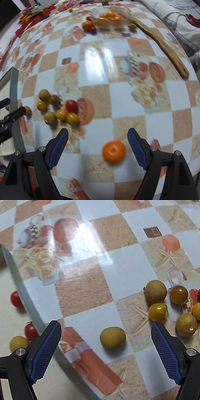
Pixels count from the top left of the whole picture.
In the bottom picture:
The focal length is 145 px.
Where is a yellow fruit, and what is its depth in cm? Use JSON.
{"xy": [18, 343], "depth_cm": 12.7}
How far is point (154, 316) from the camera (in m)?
0.147
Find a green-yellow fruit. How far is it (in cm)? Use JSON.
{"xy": [112, 337], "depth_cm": 13.6}
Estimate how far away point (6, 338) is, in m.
0.147
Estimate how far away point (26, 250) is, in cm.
19.8
